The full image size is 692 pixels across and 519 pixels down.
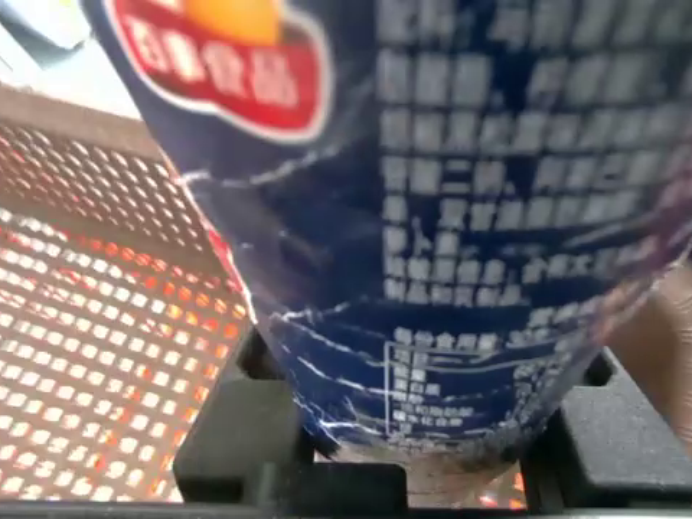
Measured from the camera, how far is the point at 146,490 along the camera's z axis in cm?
22.4

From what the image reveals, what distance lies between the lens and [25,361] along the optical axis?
0.839 feet

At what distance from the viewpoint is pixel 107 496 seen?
8.90 inches

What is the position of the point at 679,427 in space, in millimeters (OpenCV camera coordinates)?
(102, 51, 137)

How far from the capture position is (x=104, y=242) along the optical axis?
0.28 metres

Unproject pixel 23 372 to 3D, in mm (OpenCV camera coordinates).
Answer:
(-169, 60, 253)

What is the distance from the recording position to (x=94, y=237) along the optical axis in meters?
0.28

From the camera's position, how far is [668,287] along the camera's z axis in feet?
0.51

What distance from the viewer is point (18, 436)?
0.788 feet

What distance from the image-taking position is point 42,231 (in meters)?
0.29

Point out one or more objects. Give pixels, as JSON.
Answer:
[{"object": "can", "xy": [488, 216]}]
